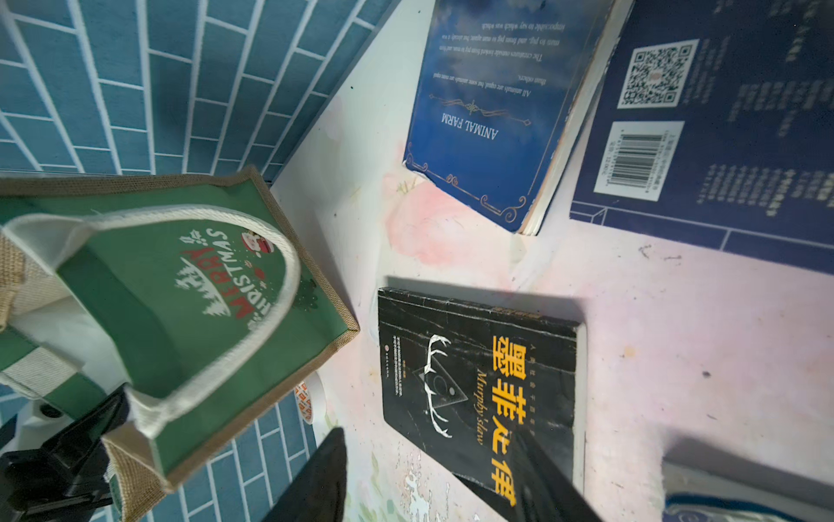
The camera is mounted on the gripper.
Input: Sideways, where's the corner book at column 484, row 370 compared to the fingertips (centimetres)?
Output: right: 5.0
Input: If the gripper moves 20 centimetres in the direction it points, is it still short of the corner book at column 484, row 370, or not? Yes or no?
Output: No.
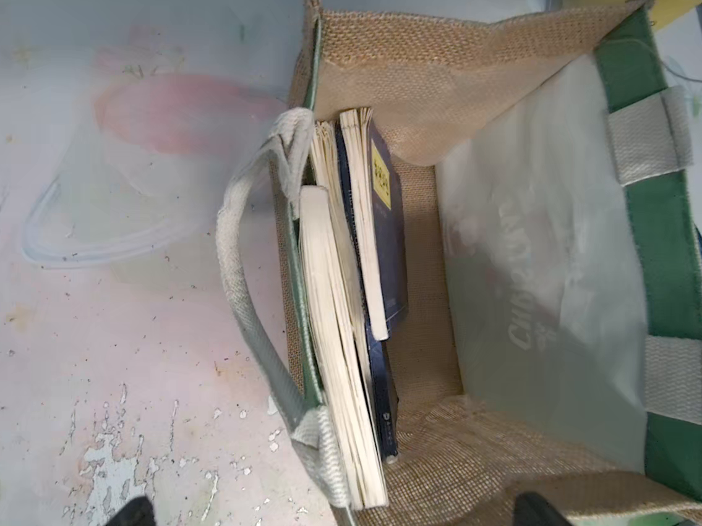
Input: Sideways, where's the canvas bag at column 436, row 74 compared to the fingertips (centimetres)?
Output: right: 5.3
Input: If the gripper moves 40 centimetres in the direction it points, is it still short of the canvas bag, or not? Yes or no?
Output: No.
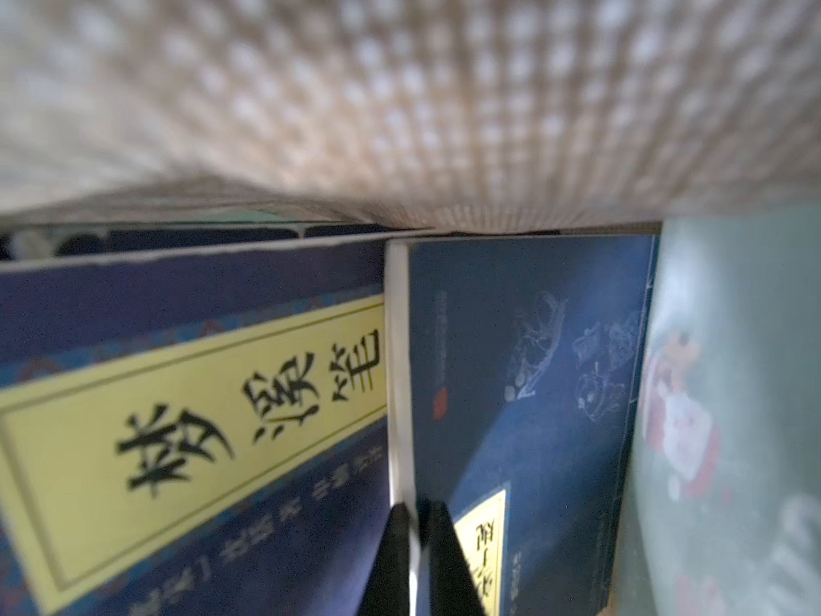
Input: Sideways, where's the blue book at column 517, row 317 compared to the fingertips (centimetres)?
Output: right: 3.3
Input: If the gripper moves 2 centimetres in the direction it points, is it still short of the blue book at column 517, row 317, or not? Yes or no?
Output: Yes.
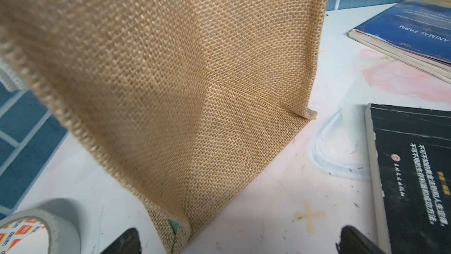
Input: Sideways, where's the tape roll compared to the fingertips (centimetres)?
Output: left: 20.9
Input: If the gripper moves 1.7 centimetres in the direction it points, is it still short of the canvas bag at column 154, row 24, or not? Yes or no?
Output: Yes.
